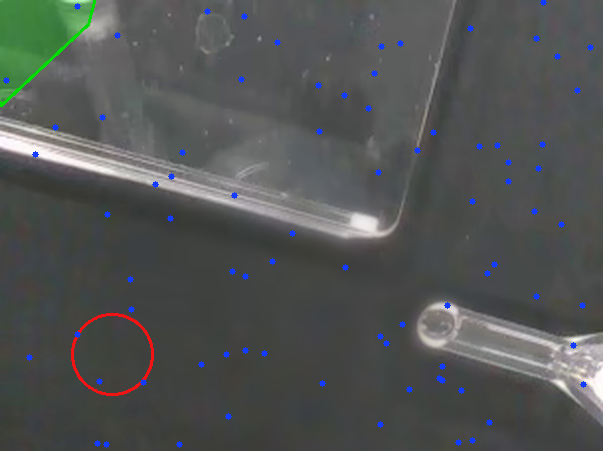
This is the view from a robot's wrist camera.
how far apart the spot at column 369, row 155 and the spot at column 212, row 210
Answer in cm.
Just about 4.4 cm.

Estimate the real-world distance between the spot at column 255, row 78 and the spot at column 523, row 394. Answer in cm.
Looks like 10.9 cm.

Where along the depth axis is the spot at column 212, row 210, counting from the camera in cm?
31.5 cm.

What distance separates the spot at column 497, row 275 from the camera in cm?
Looks like 31.4 cm.

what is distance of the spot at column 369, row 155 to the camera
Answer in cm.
The depth is 32.1 cm.

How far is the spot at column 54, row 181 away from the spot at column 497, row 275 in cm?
It comes to 11.7 cm.

